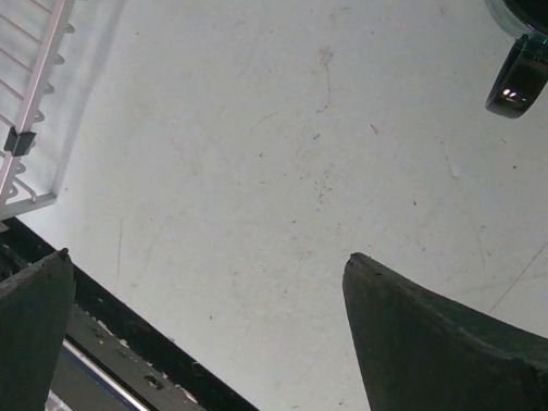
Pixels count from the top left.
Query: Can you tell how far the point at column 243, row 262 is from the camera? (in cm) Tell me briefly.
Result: 36.4cm from the camera.
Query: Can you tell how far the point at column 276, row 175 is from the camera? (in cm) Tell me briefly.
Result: 33.9cm from the camera.
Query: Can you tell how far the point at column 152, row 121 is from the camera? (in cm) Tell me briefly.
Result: 35.8cm from the camera.
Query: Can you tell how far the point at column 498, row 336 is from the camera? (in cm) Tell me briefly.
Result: 8.8cm from the camera.
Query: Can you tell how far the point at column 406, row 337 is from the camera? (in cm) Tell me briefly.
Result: 10.5cm from the camera.
